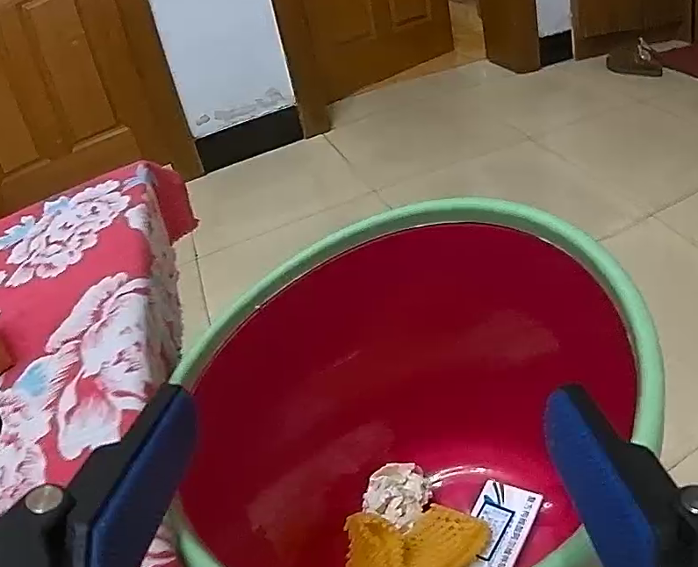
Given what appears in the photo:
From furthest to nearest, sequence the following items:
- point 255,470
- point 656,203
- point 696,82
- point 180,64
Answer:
point 696,82 → point 180,64 → point 656,203 → point 255,470

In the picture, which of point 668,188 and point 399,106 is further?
point 399,106

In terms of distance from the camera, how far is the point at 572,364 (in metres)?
0.29

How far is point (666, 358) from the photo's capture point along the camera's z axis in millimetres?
799

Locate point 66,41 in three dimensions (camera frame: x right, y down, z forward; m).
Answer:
(-0.936, -0.773, 1.461)

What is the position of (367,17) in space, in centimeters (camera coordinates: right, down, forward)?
(6.5, -100.7, 187.6)

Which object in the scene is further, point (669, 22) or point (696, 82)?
point (669, 22)

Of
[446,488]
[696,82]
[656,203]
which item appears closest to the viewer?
[446,488]

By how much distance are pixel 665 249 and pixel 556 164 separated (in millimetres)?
434

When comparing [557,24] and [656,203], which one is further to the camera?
[557,24]

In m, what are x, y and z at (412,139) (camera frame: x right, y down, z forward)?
(0.192, -0.440, 1.599)

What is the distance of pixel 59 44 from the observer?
1.46 m

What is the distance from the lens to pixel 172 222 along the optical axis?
0.48 metres

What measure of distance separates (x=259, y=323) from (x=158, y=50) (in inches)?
55.29

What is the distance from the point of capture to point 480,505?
0.39 m

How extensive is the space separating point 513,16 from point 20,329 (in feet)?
6.53

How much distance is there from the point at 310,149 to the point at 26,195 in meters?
1.06

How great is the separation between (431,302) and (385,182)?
3.717 feet

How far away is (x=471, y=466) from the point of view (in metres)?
0.42

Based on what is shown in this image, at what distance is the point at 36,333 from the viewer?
0.28 meters

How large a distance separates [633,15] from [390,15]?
1040 mm

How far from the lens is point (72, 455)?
8.15 inches

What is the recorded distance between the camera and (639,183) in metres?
1.20
